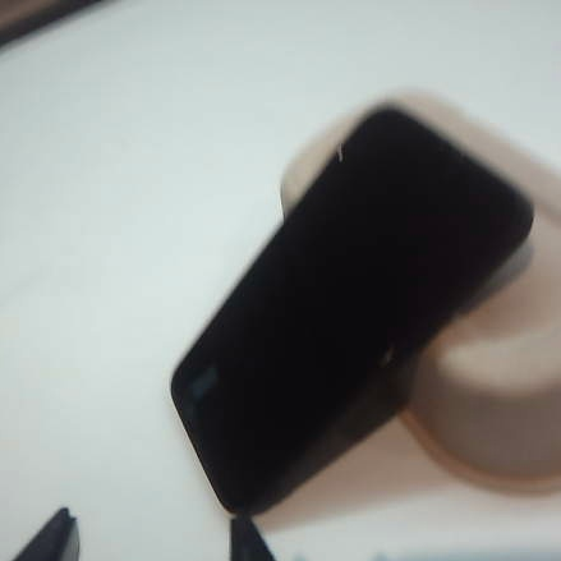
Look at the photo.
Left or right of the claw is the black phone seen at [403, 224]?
right

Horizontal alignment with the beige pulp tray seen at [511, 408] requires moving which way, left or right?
right

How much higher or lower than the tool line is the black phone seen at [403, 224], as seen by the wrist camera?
0.004 m up

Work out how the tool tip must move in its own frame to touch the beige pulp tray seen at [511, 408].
0.100 m right, 0.040 m down, 0.077 m forward

